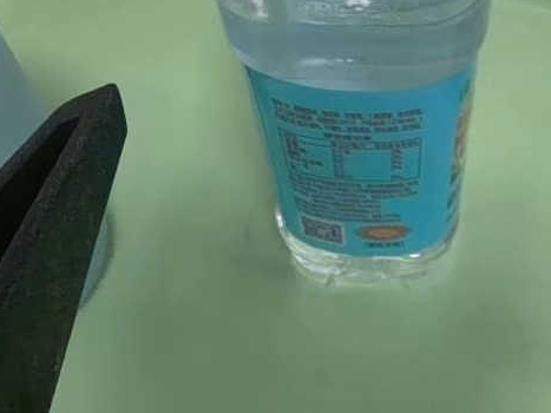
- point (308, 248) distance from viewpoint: 23.9 centimeters
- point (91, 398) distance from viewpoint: 24.9 centimeters
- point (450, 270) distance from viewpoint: 25.2 centimeters
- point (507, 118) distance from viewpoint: 27.7 centimeters
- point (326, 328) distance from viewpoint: 24.9 centimeters
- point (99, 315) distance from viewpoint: 26.3 centimeters
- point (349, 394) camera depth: 23.8 centimeters
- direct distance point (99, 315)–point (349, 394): 8.7 centimeters
